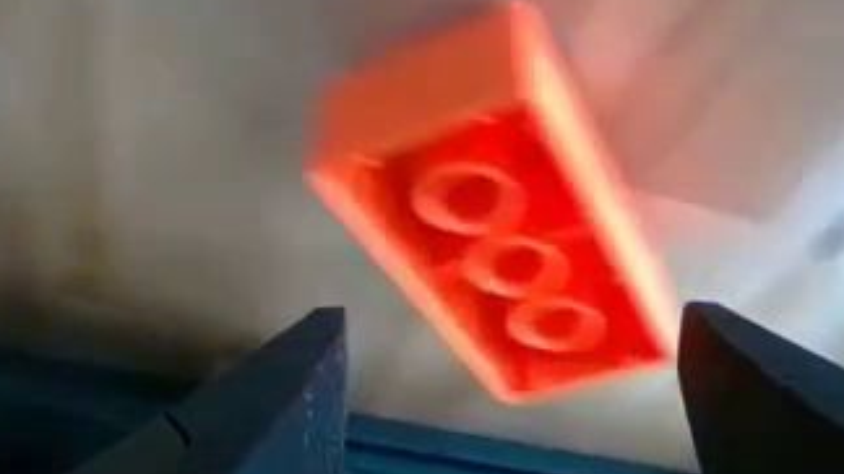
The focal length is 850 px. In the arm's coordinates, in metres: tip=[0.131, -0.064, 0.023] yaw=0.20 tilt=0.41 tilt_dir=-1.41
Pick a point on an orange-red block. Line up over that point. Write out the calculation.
Orange-red block: at (459, 167)
Spot straight below the gripper: (517, 242)
Offset right in the picture ≈ -0.009 m
Offset up in the picture ≈ 0.015 m
Picture right, in the arm's axes = (cos(yaw), sin(yaw)) = (cos(0.20), sin(0.20)) = (0.980, 0.199)
Picture up, in the arm's axes = (-sin(yaw), cos(yaw)) = (-0.199, 0.980)
Move = offset right × picture right + offset up × picture up = -0.009 × (0.980, 0.199) + 0.015 × (-0.199, 0.980) = (-0.012, 0.013) m
Target = tip + move = (0.131, -0.064) + (-0.012, 0.013) = (0.119, -0.051) m
Distance to move = √((-0.012)² + 0.013²) = 0.018 m
Lined up to begin with (within 0.02 m)? 0.018 < 0.02, so yes
